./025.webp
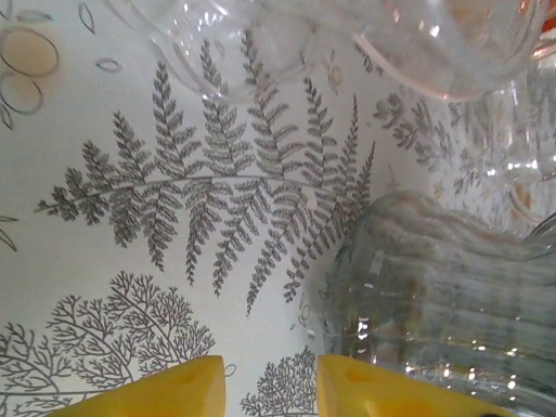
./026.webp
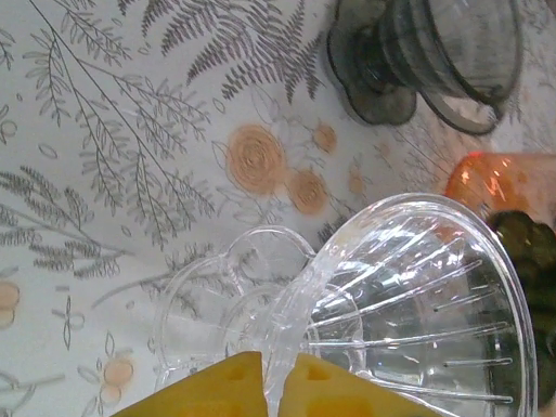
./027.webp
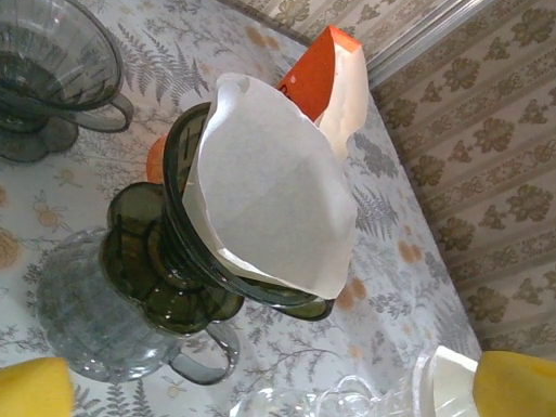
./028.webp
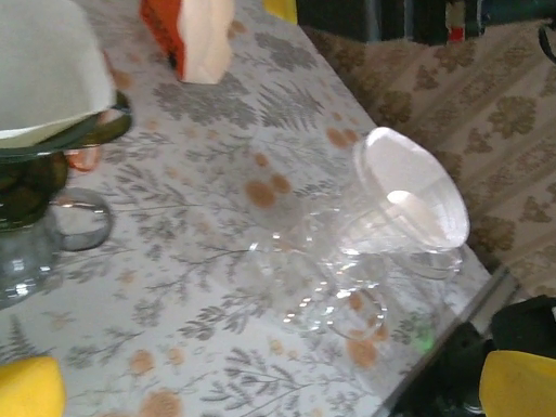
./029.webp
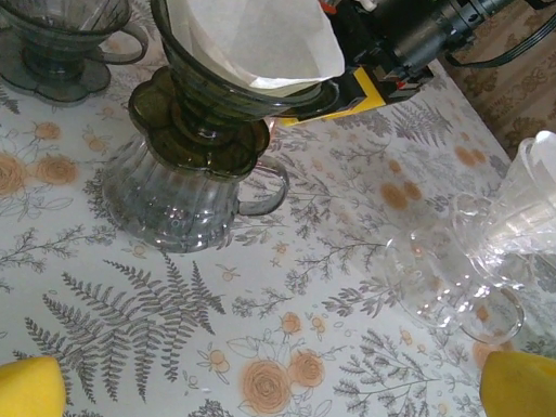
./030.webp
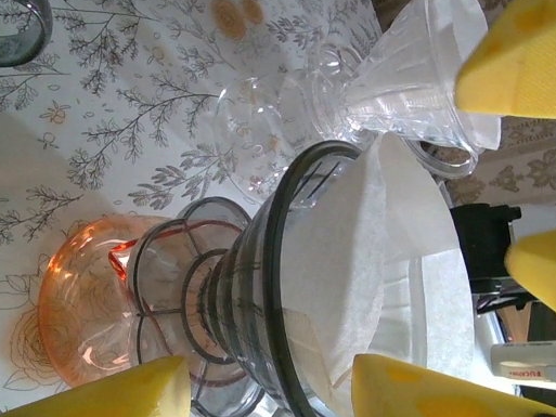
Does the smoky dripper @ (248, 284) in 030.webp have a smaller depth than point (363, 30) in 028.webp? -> yes
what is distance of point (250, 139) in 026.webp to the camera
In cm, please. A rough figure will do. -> 24 cm
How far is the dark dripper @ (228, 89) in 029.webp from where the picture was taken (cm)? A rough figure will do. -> 20 cm
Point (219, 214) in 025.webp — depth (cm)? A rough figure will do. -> 14 cm
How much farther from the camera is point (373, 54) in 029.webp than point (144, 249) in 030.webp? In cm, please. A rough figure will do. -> 12 cm
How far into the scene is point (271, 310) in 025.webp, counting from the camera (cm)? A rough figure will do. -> 17 cm
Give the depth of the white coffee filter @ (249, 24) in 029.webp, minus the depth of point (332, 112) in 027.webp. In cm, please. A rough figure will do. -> -25 cm
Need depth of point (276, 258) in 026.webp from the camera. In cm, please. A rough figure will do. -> 24 cm
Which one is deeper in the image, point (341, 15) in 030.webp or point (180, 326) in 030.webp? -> point (341, 15) in 030.webp
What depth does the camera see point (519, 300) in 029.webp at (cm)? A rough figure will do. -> 52 cm
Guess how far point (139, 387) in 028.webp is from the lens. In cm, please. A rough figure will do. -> 30 cm
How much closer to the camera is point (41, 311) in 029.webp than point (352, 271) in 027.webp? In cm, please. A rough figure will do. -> 29 cm
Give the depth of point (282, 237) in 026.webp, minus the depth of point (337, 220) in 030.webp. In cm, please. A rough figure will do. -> 13 cm
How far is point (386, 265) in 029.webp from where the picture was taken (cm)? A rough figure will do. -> 44 cm
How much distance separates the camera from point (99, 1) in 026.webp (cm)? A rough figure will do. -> 20 cm
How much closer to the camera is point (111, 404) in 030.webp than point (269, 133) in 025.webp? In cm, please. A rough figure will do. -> 9 cm
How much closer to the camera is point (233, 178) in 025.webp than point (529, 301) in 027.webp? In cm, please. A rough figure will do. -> 58 cm
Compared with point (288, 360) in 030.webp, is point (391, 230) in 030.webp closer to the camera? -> no
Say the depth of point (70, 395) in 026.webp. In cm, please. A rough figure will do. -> 17 cm
